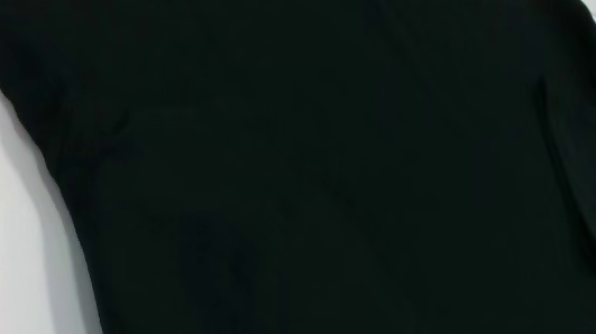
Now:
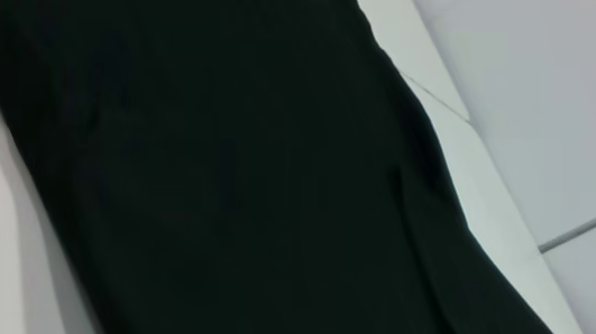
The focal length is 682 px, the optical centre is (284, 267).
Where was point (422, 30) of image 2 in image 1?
out of view
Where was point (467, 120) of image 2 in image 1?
out of view
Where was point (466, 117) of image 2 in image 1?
out of view
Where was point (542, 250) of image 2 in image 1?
out of view
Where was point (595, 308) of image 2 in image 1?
out of view
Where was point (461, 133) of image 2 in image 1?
out of view
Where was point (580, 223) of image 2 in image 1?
out of view
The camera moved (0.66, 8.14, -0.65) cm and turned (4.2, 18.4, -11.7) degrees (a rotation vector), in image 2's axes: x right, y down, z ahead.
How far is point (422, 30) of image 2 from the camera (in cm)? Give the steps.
Same point in image 1: out of view, so can't triangulate
Depth ≈ 98.3 cm
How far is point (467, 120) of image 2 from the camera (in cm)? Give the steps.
Same point in image 1: out of view, so can't triangulate
Depth ≈ 94.2 cm
